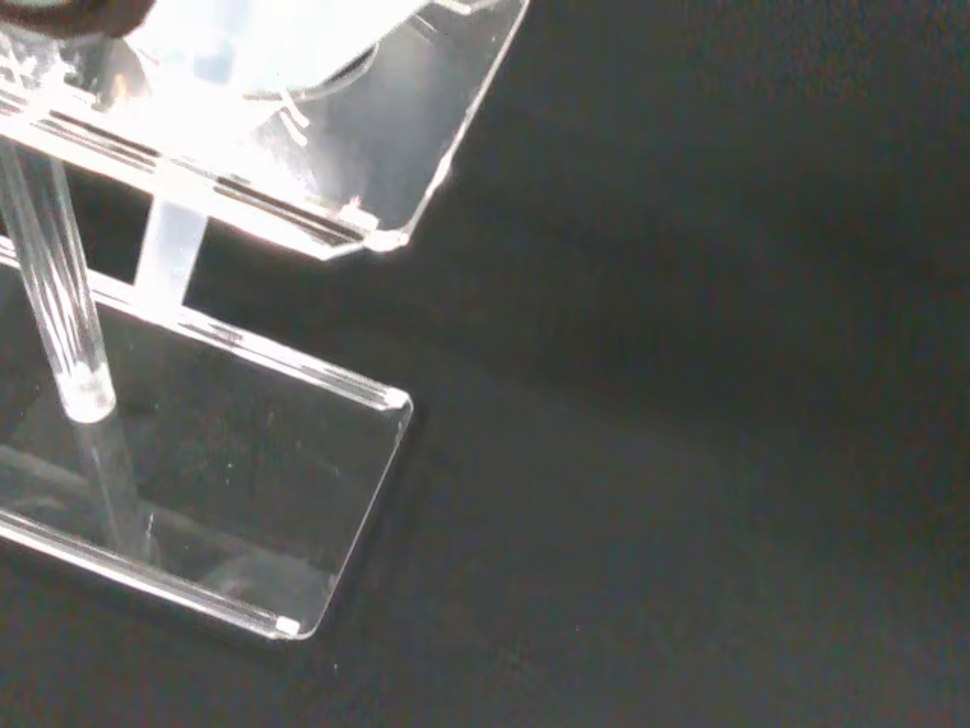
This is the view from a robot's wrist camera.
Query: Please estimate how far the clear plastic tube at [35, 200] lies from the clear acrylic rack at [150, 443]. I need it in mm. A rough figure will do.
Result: 108
